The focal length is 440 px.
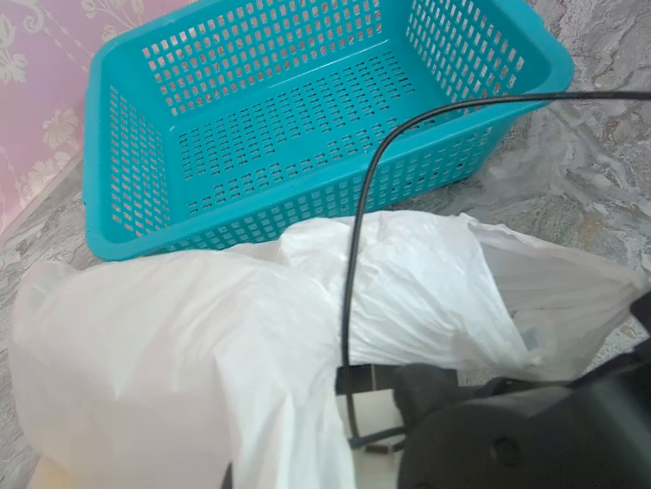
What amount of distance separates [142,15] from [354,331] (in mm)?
541

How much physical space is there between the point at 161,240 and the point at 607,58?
42.8 cm

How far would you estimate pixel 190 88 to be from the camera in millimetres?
467

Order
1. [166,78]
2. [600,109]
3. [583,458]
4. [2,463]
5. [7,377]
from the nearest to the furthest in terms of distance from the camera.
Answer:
1. [583,458]
2. [2,463]
3. [7,377]
4. [600,109]
5. [166,78]

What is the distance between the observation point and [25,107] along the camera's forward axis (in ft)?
1.46

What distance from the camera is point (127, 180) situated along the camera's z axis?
0.36 metres

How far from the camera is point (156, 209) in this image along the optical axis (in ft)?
1.29

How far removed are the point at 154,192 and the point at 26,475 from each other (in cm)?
24.8

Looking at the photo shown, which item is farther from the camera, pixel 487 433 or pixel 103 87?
pixel 103 87

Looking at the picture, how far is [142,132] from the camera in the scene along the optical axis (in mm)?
428

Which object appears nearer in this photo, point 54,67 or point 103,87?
point 103,87

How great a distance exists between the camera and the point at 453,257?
0.558ft

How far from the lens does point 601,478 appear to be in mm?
103

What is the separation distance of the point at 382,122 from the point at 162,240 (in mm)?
253

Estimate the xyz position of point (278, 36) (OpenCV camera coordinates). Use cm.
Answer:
(-5.3, -20.8, 46.0)

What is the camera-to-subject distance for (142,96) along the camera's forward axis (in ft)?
1.46

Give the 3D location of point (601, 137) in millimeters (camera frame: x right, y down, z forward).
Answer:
(223, -84, 405)

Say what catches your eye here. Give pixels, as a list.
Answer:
- thin translucent white plastic bag (174, 363)
